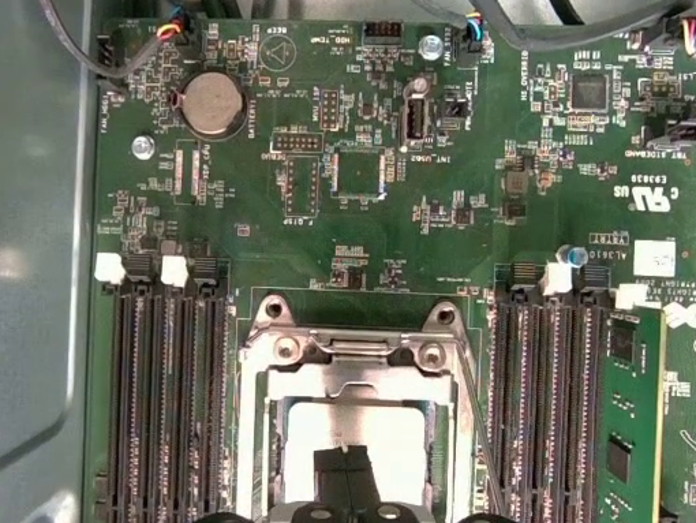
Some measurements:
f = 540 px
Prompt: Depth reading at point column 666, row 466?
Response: About 0.182 m

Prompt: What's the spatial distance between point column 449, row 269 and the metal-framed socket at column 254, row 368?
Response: About 0.071 m

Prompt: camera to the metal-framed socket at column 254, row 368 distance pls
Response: About 0.175 m

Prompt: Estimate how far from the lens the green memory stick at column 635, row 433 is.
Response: About 0.157 m

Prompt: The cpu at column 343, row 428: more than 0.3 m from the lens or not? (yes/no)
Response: No

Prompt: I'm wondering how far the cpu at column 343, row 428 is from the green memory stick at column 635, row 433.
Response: About 0.083 m

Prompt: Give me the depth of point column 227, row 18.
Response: About 0.187 m

